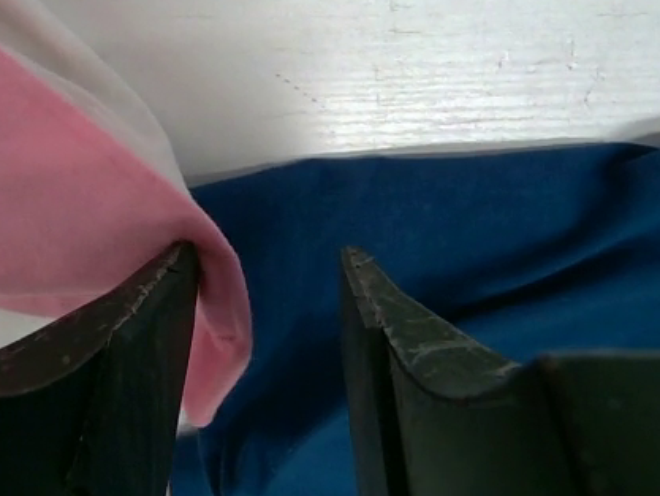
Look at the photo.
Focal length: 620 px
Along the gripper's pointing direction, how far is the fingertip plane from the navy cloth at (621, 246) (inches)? 0.8 in
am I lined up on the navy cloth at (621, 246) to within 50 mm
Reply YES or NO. NO
